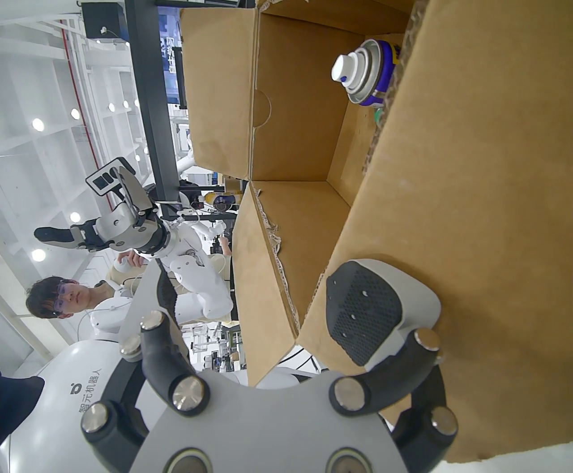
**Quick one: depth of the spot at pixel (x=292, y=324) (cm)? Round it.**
Looks like 19 centimeters.

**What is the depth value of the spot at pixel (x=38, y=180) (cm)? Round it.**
The spot at pixel (x=38, y=180) sits about 339 centimeters away.

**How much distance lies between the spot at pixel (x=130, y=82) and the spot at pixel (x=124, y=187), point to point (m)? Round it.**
Around 5.90 meters.

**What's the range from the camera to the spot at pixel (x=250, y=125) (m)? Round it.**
Looks like 0.34 meters.

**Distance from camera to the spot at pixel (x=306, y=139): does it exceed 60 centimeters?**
No

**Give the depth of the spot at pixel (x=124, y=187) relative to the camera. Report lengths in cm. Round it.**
It's about 27 centimeters away.

